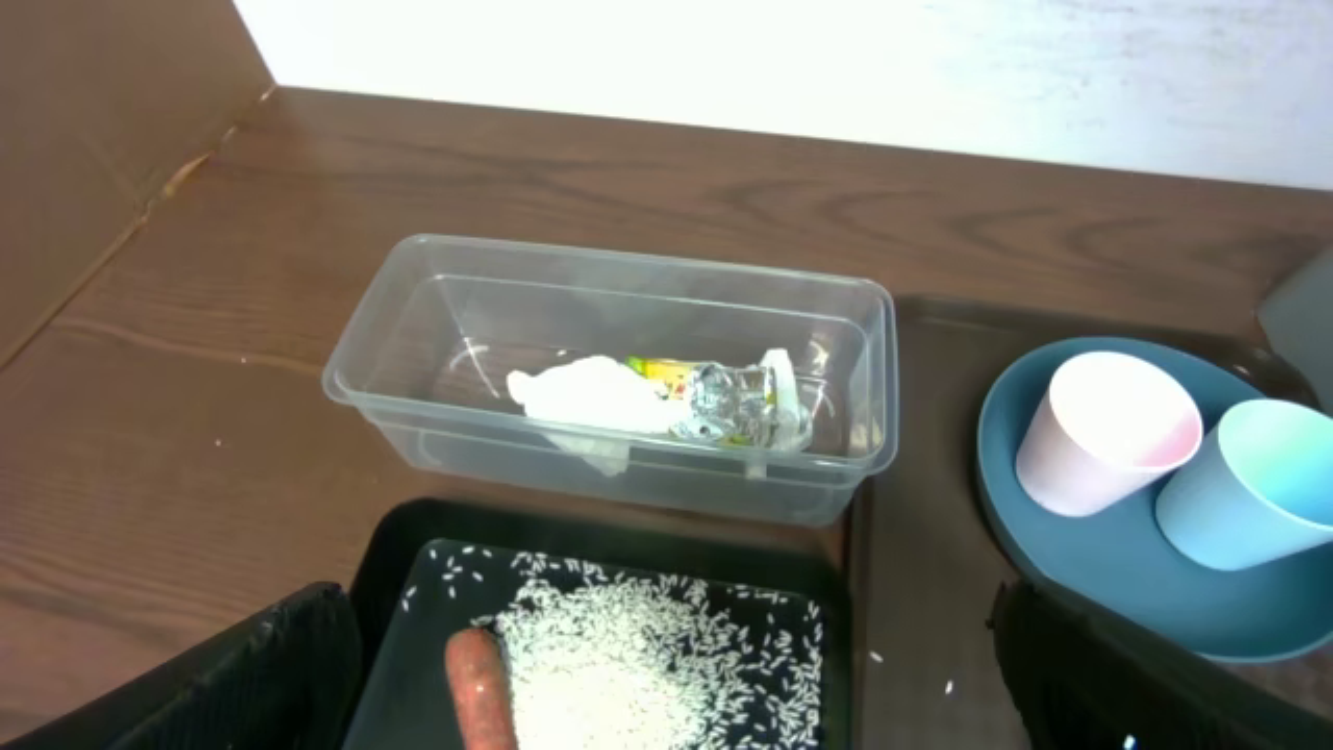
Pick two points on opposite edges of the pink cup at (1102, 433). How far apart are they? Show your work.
Actual size: about 7.4 cm
Edge pixels: (1064, 364), (1133, 490)
Size in pixels = sqrt((1133 - 1064)^2 + (490 - 364)^2) = 144 px
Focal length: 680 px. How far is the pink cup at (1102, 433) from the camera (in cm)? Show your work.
Depth = focal length * actual size / size in pixels = 680 * 7.4 / 144 = 34.9 cm
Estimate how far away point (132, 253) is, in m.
0.585
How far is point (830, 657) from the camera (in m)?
0.372
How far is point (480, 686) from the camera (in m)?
0.345
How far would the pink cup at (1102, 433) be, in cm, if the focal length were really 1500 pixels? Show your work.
Depth = focal length * actual size / size in pixels = 1500 * 7.4 / 144 = 77.1 cm
